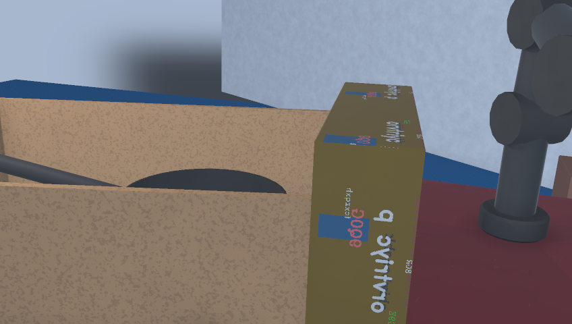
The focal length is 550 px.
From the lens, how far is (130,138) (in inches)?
35.76

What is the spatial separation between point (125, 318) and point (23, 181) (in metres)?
0.488

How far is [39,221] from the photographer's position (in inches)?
20.81

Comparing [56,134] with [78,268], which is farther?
[56,134]

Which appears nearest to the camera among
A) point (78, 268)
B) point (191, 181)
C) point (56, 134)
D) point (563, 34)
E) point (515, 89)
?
point (78, 268)

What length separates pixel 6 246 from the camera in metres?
0.537

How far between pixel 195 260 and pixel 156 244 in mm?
41

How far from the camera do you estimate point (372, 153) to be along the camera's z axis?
284mm

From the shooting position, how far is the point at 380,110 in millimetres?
365

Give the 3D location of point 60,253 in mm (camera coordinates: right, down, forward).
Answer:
(-221, 89, 538)

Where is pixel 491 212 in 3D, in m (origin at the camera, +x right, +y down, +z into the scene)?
(0.320, 0.078, 0.858)

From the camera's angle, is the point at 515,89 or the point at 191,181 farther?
the point at 515,89

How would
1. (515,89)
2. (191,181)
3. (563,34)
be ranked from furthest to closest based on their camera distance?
(515,89) → (191,181) → (563,34)

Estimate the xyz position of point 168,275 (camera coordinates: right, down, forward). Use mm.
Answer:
(-116, 112, 543)

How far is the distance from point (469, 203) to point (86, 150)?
0.672 m

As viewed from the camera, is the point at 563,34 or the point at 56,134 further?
the point at 56,134

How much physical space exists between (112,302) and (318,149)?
359 millimetres

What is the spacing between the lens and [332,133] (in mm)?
302

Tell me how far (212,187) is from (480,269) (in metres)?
0.383

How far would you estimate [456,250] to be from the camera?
2.644 feet

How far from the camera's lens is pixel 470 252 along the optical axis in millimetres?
801

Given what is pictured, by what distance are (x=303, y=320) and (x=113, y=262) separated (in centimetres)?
19.6

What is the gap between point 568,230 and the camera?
0.888 m
